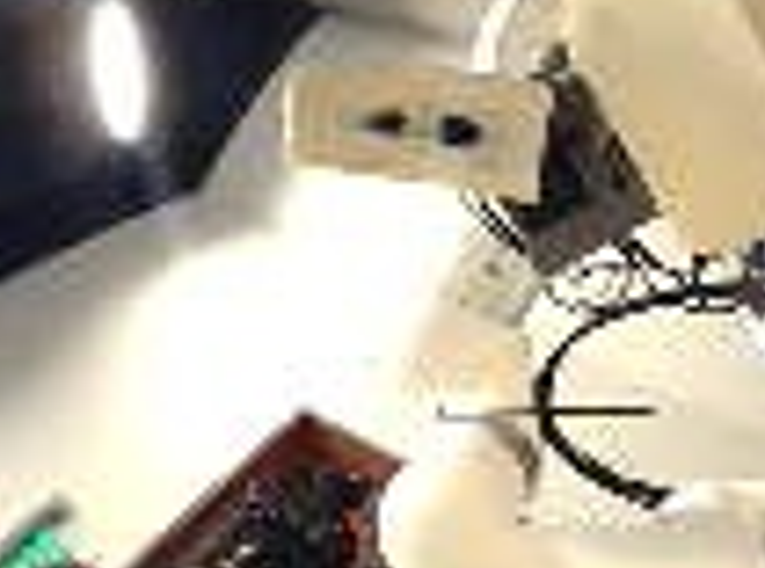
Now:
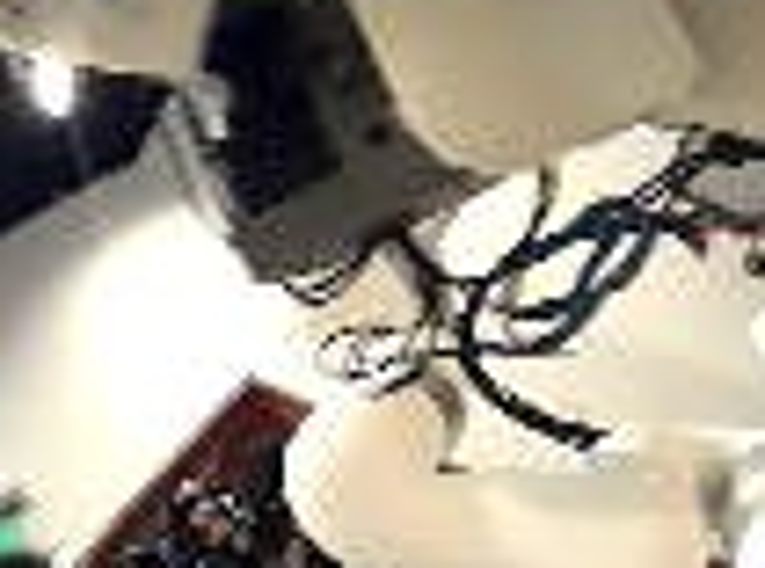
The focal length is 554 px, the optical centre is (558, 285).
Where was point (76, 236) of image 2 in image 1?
[147, 247]
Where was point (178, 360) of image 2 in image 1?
[242, 378]
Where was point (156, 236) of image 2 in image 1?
[226, 252]
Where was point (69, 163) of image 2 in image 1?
[142, 177]
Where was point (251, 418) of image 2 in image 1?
[301, 448]
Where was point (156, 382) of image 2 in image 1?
[214, 402]
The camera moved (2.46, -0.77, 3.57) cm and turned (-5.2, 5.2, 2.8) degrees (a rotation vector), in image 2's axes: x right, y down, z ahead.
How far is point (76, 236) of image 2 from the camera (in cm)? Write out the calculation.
Match in image 1: (147, 247)
Lens distortion: too large to triangulate
Depth ≈ 197.1 cm
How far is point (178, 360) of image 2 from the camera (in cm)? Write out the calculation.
Match in image 1: (242, 378)
Lens distortion: too large to triangulate
Depth ≈ 170.1 cm
